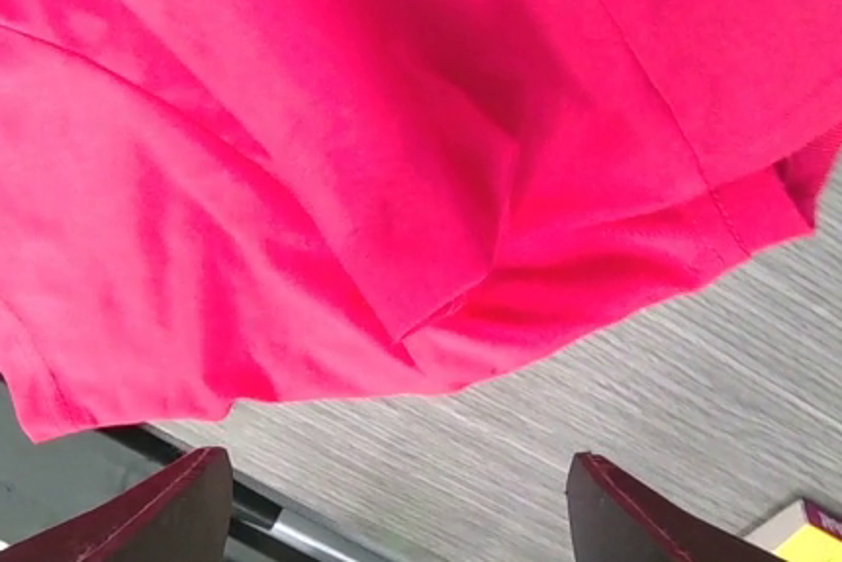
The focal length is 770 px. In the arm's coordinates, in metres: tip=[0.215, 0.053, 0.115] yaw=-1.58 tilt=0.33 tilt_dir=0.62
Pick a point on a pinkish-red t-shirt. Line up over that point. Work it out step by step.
Pinkish-red t-shirt: at (218, 153)
Where the gripper would land: (439, 329)
Offset right in the picture ≈ -0.075 m
Offset up in the picture ≈ 0.023 m
Picture right, in the arm's axes = (cos(yaw), sin(yaw)) = (cos(-1.58), sin(-1.58)) = (-0.009, -1.000)
Picture up, in the arm's axes = (-sin(yaw), cos(yaw)) = (1.000, -0.009)
Move = offset right × picture right + offset up × picture up = -0.075 × (-0.009, -1.000) + 0.023 × (1.000, -0.009) = (0.024, 0.075) m
Goal = tip + move = (0.215, 0.053) + (0.024, 0.075) = (0.239, 0.128) m
Distance to move = √(0.024² + 0.075²) = 0.079 m
Lined up before the move (within 0.02 m)? 0.079 ≥ 0.02, so no
